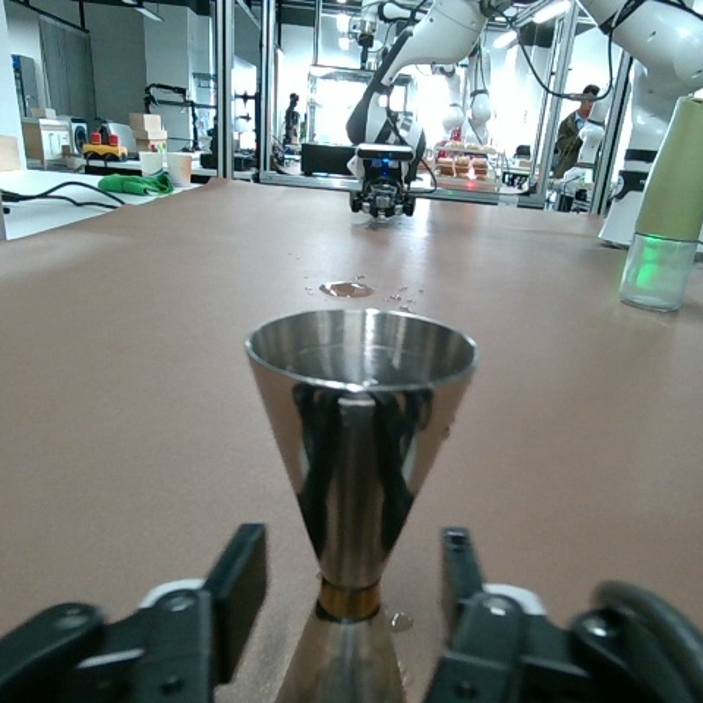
(1) How far is the metal jigger from the end effector fingertips (metres)? Digits only.
Solution: 0.068
